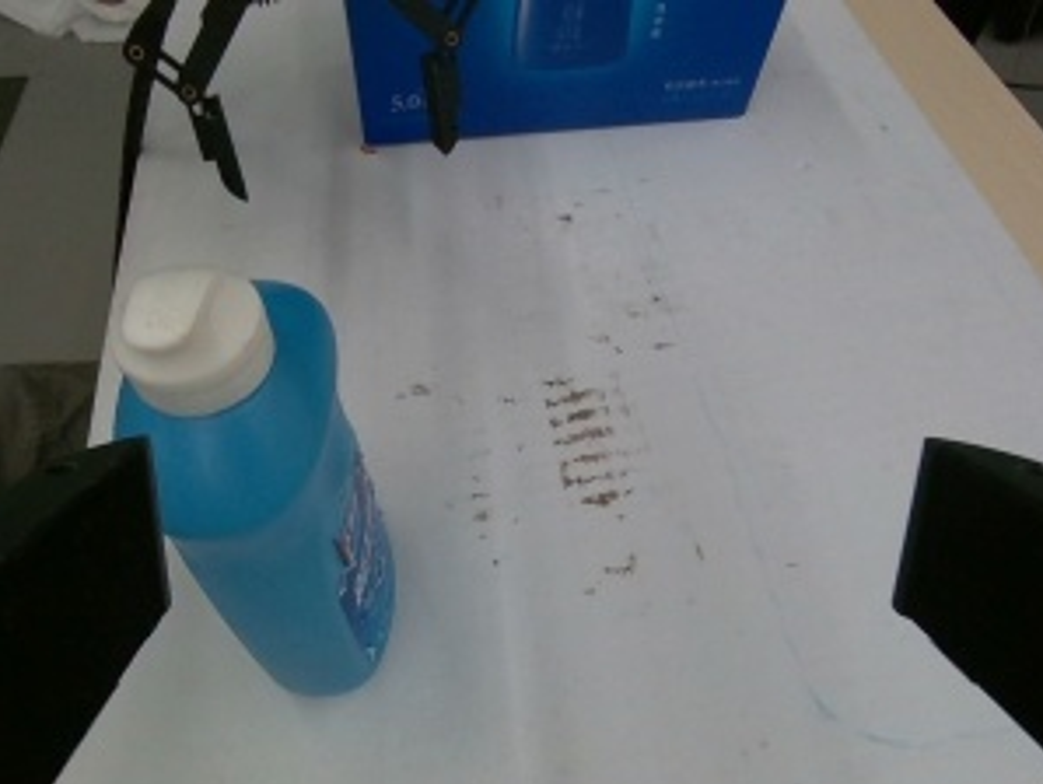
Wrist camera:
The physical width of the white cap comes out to 0.032m.
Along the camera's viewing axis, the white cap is 0.151m out.
